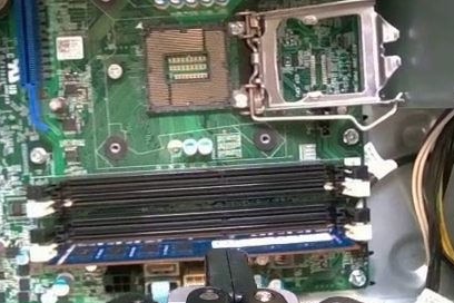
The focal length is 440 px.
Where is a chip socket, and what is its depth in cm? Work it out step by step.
Pixel: (188, 72)
Edges: (185, 29), (190, 109)
Size in the image = √((190 − 185)² + (109 − 29)²) = 80 px
Physical size ≈ 4.0 cm
Distance from the camera = focal length × physical size / size in the image = 440 × 4.0 / 80 = 22.0 cm
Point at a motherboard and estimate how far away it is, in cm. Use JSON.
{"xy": [65, 6], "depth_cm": 21.9}
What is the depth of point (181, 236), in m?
0.215
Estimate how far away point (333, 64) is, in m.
0.220
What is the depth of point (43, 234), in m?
0.204
